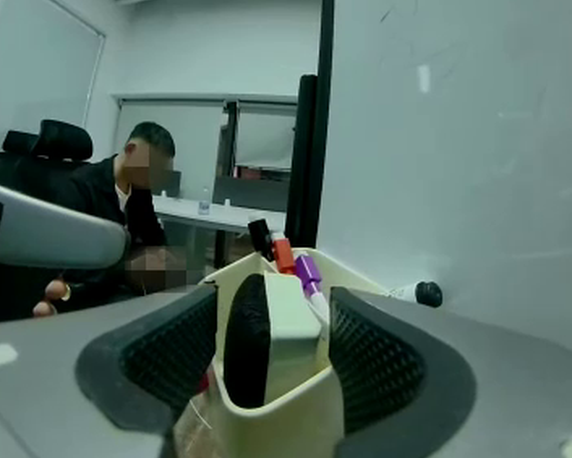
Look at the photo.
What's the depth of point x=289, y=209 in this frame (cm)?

24.1cm

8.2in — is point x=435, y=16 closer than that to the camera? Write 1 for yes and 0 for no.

1

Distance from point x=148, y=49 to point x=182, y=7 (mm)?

579mm

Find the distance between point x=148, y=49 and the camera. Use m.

1.850m

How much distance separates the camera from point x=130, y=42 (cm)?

183.6cm

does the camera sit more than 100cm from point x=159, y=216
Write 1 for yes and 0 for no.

1

